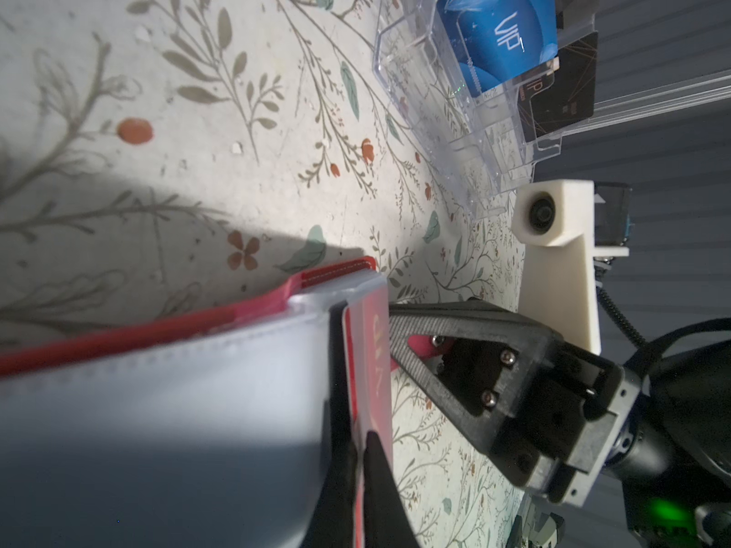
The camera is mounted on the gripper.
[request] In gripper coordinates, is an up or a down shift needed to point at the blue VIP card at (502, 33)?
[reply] up
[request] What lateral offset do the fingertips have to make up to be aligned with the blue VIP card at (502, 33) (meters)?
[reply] 0.085 right
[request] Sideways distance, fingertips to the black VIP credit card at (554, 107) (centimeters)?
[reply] 16.1 right
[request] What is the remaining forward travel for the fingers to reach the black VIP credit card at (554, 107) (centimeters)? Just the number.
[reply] 22.1
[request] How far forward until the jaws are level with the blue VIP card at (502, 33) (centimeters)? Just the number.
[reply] 15.9
